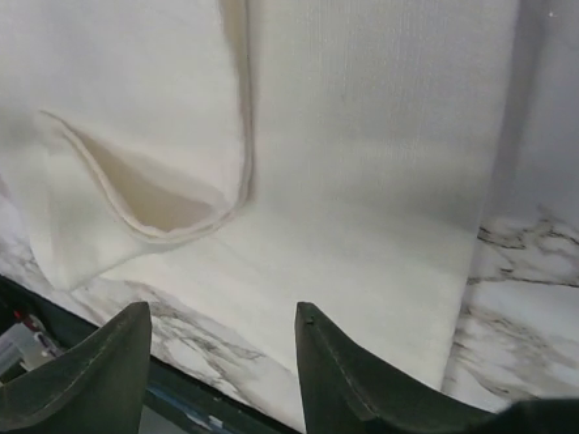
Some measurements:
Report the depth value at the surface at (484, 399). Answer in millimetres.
about 203 mm
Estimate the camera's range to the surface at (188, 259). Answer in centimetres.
about 27.4 cm
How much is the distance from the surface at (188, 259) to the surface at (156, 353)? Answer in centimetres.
about 18.6 cm
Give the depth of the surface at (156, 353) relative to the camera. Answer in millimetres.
about 424 mm
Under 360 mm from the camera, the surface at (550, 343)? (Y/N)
Y
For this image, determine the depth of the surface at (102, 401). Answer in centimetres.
about 9.2 cm
